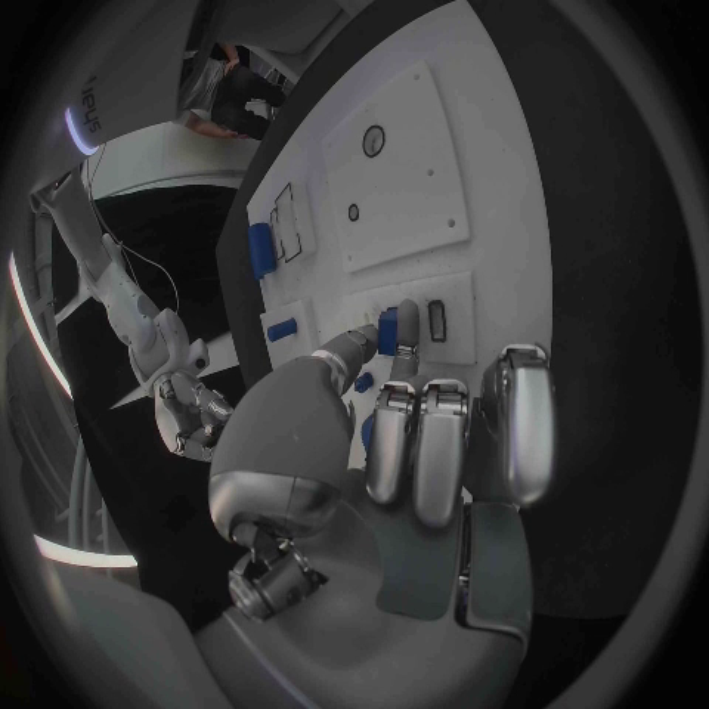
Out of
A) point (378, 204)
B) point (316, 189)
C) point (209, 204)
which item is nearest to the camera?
point (378, 204)

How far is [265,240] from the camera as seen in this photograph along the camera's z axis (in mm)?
246

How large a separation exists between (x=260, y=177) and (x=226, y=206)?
1560 millimetres

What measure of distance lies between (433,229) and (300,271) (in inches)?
6.66

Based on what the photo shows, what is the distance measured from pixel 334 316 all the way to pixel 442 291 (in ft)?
0.40

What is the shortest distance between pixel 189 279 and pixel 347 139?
1.65 meters

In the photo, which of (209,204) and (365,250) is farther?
(209,204)

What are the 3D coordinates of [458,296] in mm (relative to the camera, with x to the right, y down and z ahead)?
(62, -29, 114)

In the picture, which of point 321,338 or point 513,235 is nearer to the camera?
point 513,235

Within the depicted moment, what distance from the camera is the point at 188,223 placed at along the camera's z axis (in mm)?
1082

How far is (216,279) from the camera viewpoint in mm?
1318

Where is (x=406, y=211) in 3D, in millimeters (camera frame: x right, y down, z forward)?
(33, -77, 120)

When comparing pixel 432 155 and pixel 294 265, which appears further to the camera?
pixel 294 265

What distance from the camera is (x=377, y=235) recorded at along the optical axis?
14.1 cm

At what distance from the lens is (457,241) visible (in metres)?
0.10

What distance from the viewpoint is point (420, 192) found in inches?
4.33

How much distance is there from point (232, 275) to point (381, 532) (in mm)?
556

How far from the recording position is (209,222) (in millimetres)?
1197

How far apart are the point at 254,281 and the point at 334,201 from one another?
0.27 m

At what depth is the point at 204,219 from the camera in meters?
1.17

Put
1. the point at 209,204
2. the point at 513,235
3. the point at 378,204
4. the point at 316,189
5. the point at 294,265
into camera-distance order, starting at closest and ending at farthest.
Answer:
the point at 513,235 → the point at 378,204 → the point at 316,189 → the point at 294,265 → the point at 209,204

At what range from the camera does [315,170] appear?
6.81 inches

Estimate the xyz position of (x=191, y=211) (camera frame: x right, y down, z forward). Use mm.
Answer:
(-1273, -878, 1078)
